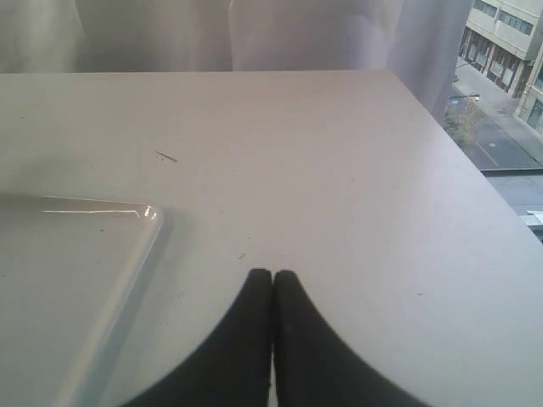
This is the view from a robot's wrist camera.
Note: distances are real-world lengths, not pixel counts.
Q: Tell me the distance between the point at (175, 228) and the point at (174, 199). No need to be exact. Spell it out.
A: four centimetres
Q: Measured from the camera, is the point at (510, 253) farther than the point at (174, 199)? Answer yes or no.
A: no
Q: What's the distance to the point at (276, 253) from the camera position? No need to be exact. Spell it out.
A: thirty-five centimetres
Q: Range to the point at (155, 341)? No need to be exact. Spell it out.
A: twenty-eight centimetres
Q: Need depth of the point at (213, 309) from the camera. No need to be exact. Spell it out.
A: thirty centimetres
